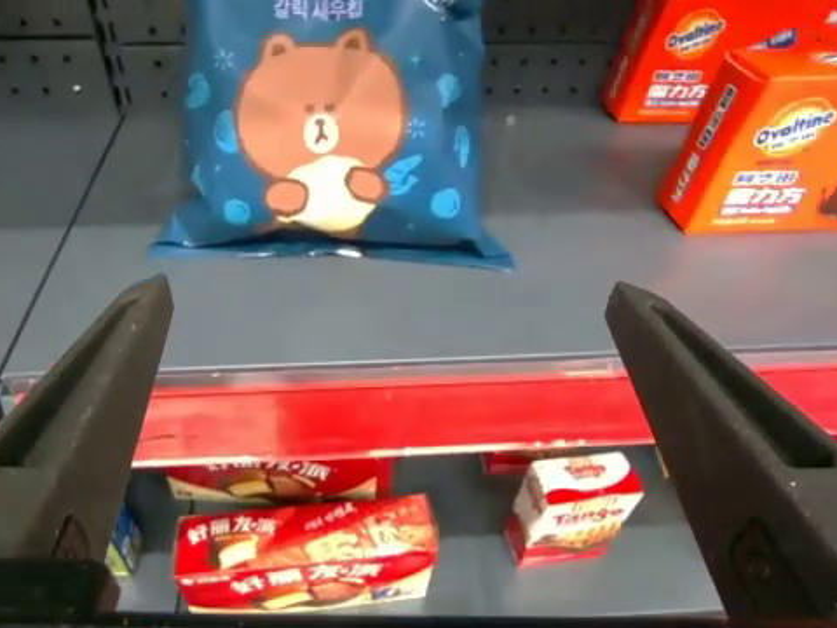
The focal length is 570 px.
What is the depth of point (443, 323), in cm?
28.0
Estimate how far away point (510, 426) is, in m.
0.270
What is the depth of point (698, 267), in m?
0.316
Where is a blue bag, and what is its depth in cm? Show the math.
Pixel: (333, 93)
Edges: (185, 121), (478, 133)
Span in pixels = √((478 − 185)² + (133 − 121)²) = 293 px
True span ≈ 14.9 cm
Depth = focal length × true span / span in pixels = 570 × 14.9 / 293 = 29.0 cm
